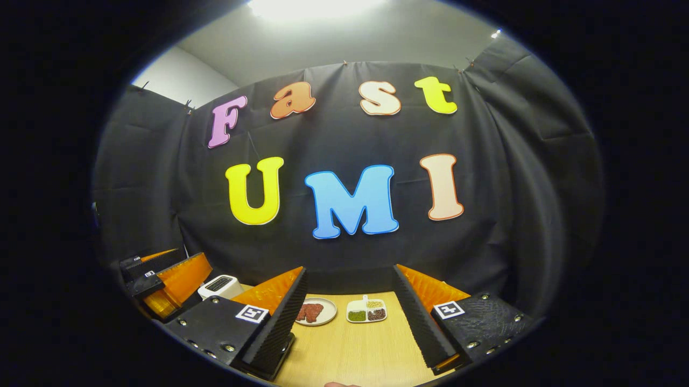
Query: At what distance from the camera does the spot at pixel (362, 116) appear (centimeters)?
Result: About 65.0cm
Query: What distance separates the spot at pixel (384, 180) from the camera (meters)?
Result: About 0.653m
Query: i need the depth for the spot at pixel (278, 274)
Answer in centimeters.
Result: About 71.1cm
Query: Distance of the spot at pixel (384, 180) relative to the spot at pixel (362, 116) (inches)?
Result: About 12.7in
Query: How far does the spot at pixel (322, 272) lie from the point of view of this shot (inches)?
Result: About 27.5in
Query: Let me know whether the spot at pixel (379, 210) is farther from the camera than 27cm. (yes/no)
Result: Yes
